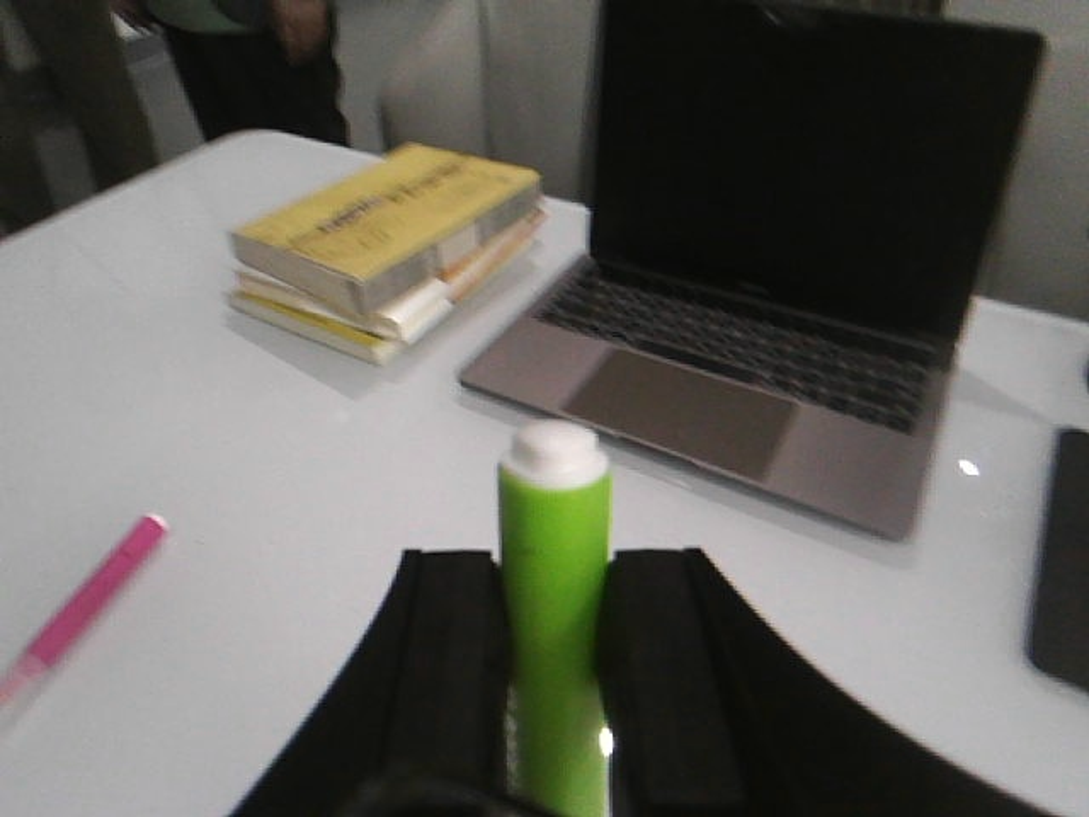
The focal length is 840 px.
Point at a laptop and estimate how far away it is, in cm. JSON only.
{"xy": [803, 160], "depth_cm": 60.5}
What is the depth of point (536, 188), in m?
0.703
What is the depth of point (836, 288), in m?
0.632
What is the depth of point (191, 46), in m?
1.410
